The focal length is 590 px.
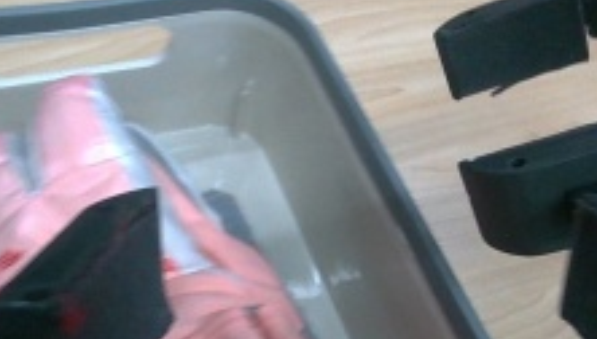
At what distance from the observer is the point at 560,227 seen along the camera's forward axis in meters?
0.10

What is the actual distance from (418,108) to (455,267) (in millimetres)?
111

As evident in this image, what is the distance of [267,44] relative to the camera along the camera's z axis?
277 mm

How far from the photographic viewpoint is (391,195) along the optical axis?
0.723 feet

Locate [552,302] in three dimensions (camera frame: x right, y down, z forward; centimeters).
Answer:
(13.8, 7.2, 30.8)

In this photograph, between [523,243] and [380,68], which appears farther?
[380,68]

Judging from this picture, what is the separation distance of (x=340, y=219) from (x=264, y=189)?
2.55 inches

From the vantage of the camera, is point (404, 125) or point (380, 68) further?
point (380, 68)

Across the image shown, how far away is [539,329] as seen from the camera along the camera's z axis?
29.6 centimetres

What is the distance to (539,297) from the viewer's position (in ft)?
1.01

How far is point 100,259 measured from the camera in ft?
0.26

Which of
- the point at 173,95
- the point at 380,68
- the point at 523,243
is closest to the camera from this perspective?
the point at 523,243

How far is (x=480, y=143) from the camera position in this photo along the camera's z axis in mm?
366

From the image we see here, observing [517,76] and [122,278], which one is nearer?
[122,278]

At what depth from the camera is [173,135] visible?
315 mm

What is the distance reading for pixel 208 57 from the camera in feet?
0.94

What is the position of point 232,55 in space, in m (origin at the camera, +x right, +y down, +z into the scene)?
(-0.032, -0.055, 0.288)

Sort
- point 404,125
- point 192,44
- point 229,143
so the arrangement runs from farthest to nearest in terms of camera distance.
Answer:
point 404,125 > point 229,143 > point 192,44

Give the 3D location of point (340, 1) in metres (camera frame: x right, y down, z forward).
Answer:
(0.030, -0.118, 0.420)

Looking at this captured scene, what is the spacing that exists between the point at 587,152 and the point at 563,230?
0.59 inches

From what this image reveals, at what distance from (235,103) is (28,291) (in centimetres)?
24.8

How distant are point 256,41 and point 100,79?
7.3cm

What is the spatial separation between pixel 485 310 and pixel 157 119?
196mm
